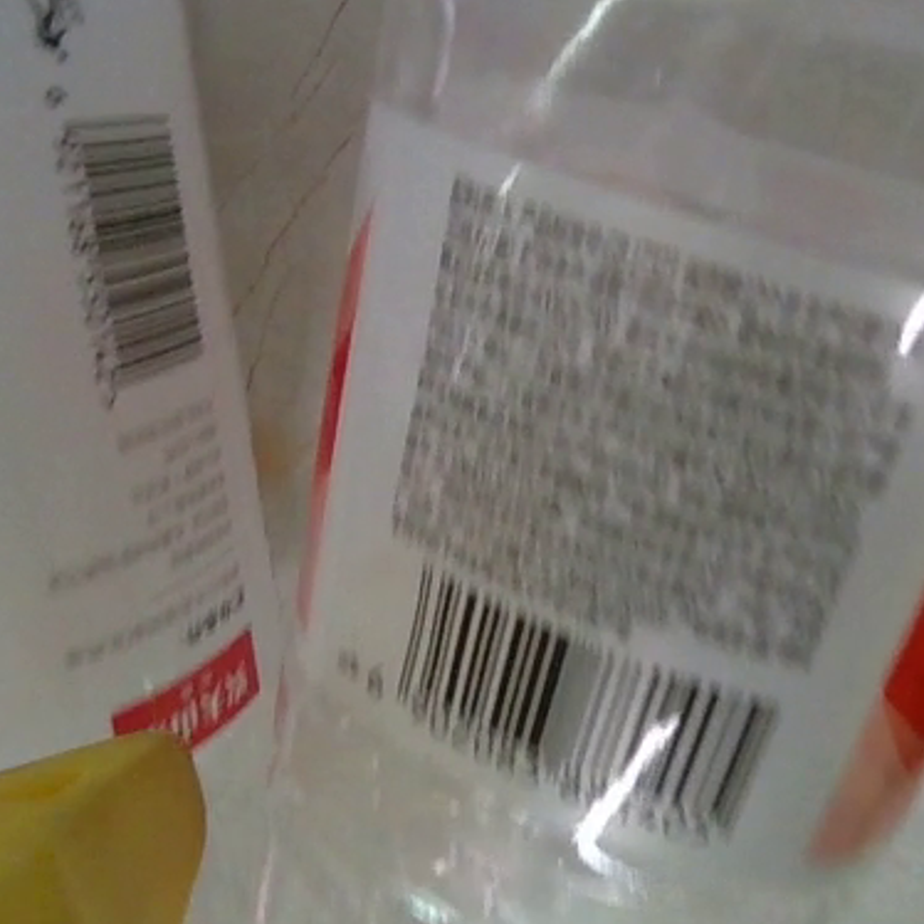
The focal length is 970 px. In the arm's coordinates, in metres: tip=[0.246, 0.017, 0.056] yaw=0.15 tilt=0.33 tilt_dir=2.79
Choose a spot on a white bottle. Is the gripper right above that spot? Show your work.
White bottle: pixel (43, 315)
Where the gripper would land: (704, 576)
Offset right in the image ≈ -0.057 m
Offset up in the image ≈ 0.043 m
Image right, in the arm's axes = (cos(yaw), sin(yaw)) = (cos(0.15), sin(0.15)) = (0.989, 0.149)
Image up, in the arm's axes = (-sin(yaw), cos(yaw)) = (-0.149, 0.989)
Move = offset right × image right + offset up × image up = -0.057 × (0.989, 0.149) + 0.043 × (-0.149, 0.989) = (-0.063, 0.034) m
Goal = tip + move = (0.246, 0.017) + (-0.063, 0.034) = (0.183, 0.051) m
Distance to move = √((-0.063)² + 0.034²) = 0.072 m
Lined up (within 0.02 m)? 0.072 ≥ 0.02, so no
